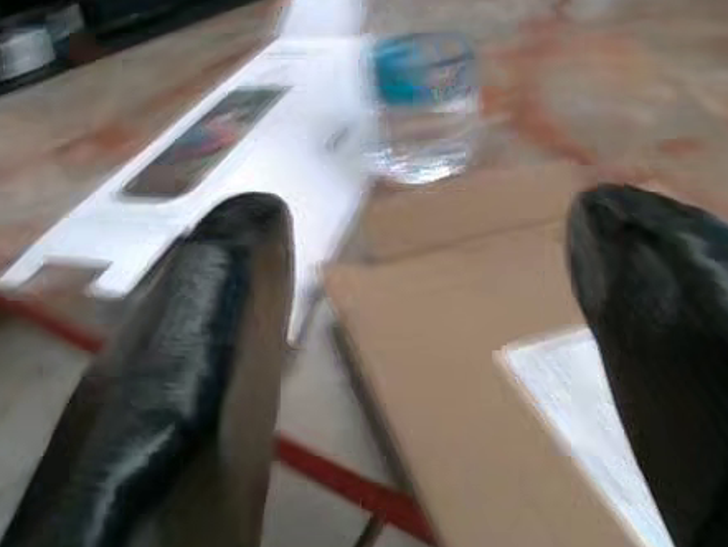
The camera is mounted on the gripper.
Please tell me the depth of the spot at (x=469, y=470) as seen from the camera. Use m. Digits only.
0.179
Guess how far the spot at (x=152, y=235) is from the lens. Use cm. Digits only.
26.1
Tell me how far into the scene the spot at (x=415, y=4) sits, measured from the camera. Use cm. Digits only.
29.8
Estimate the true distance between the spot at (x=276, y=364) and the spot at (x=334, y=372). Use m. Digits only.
0.155
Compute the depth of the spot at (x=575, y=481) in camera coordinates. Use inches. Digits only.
6.8
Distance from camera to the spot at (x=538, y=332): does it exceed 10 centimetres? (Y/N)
Y.
